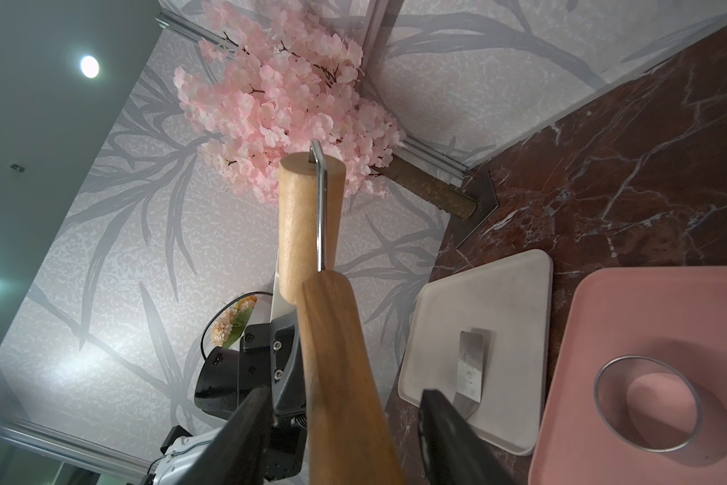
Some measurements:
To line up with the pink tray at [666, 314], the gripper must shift right.
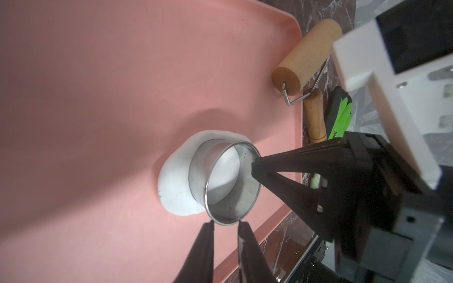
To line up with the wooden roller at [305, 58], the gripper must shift right.
